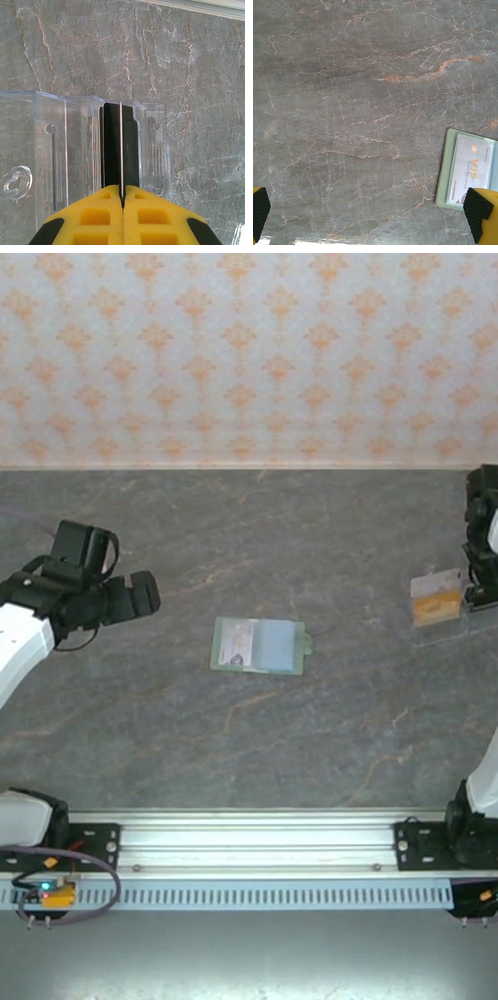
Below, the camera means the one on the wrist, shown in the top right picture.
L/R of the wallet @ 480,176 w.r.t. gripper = Right
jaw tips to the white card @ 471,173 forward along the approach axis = 5.8 inches
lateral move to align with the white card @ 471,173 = 5.6 inches right
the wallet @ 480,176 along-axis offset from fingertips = 5.8 inches
